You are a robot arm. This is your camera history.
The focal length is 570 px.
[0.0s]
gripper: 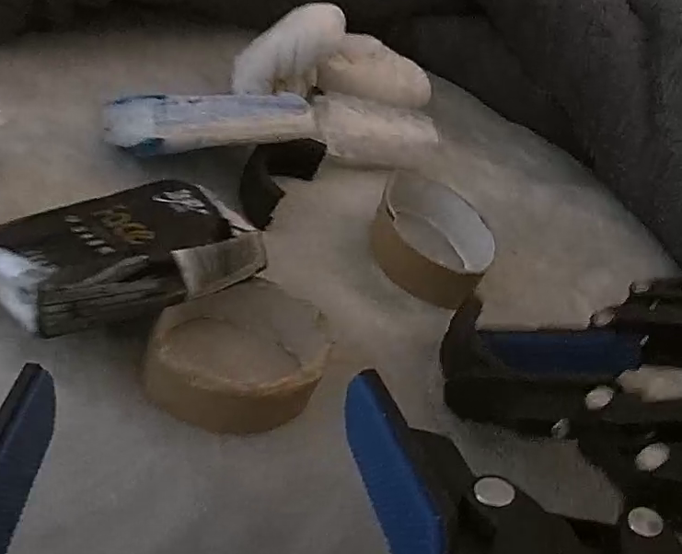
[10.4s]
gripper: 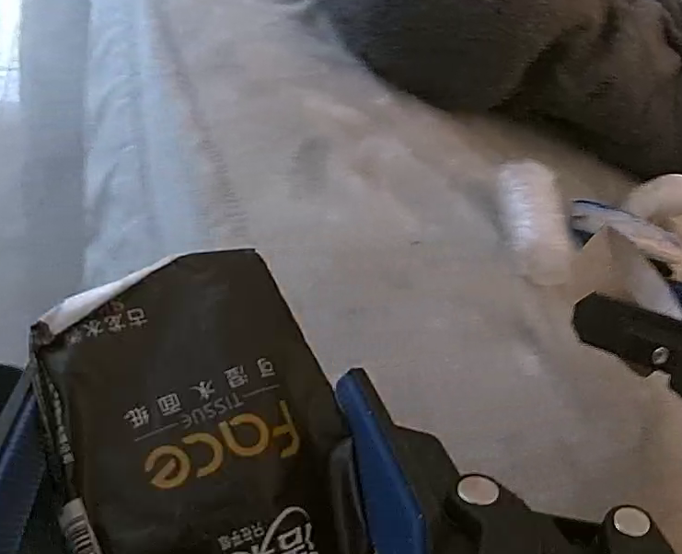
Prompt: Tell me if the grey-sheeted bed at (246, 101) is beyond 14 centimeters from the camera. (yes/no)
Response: yes

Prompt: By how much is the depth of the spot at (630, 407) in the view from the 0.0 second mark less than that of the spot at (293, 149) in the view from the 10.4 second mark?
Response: 12.5 centimeters

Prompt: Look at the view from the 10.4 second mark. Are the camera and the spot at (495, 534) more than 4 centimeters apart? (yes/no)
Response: yes

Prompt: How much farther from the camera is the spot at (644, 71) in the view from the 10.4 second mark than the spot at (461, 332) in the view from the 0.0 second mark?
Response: 17.7 centimeters

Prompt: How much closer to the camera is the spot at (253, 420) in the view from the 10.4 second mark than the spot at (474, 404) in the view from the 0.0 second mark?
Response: 6.5 centimeters

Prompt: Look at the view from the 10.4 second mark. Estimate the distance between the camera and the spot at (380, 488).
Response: approximately 9.1 centimeters

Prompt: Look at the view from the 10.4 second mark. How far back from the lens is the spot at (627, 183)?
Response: approximately 43.5 centimeters

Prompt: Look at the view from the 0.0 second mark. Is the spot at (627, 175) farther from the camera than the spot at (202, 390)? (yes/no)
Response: yes

